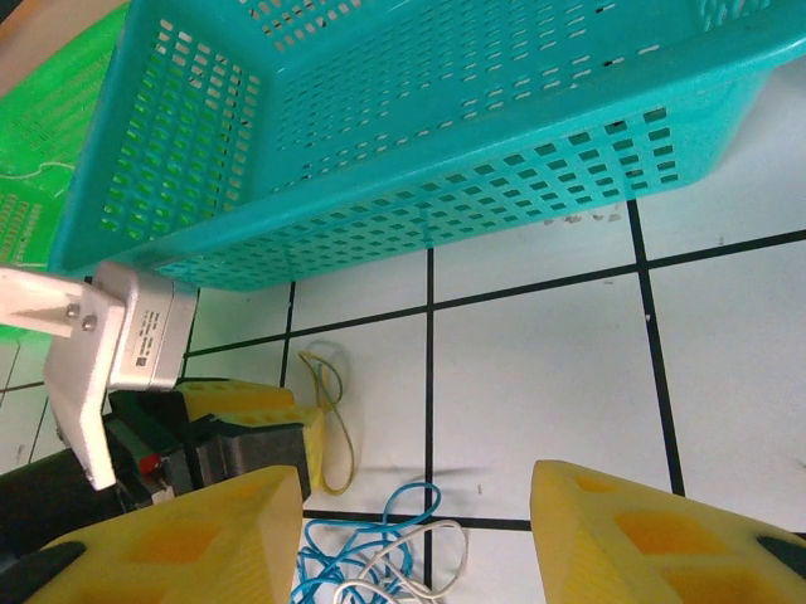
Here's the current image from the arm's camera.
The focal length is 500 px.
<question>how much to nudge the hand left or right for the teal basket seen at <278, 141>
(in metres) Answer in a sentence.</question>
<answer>Laterally, the teal basket seen at <278, 141> lies away from the gripper tips by 0.096 metres left.</answer>
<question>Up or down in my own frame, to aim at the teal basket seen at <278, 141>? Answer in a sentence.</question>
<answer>The gripper, to aim squarely at the teal basket seen at <278, 141>, must move in the image up.</answer>
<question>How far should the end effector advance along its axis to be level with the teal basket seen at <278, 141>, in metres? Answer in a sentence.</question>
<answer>The remaining forward travel before the fingers are even with the teal basket seen at <278, 141> is 0.318 metres.</answer>
